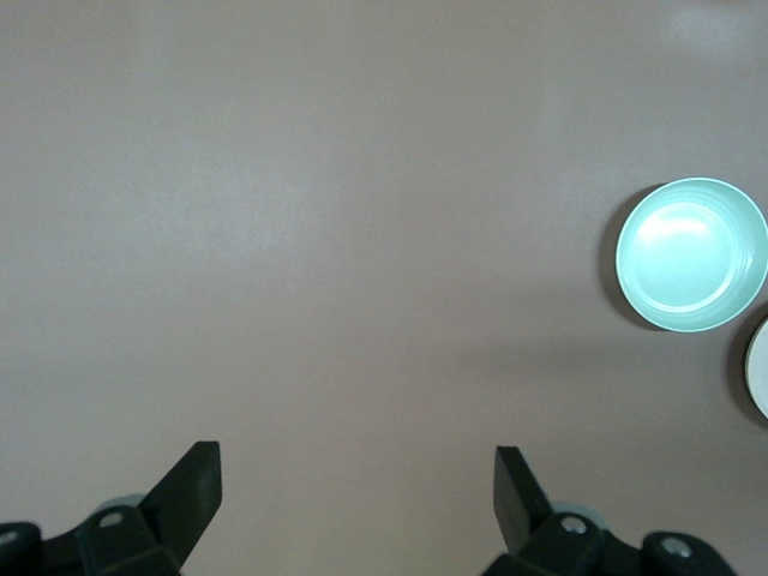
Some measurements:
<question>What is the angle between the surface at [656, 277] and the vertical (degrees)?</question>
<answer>88°</answer>
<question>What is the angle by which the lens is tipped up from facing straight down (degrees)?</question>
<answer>5°</answer>
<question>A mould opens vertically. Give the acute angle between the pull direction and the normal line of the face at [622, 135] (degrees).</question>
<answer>0°</answer>
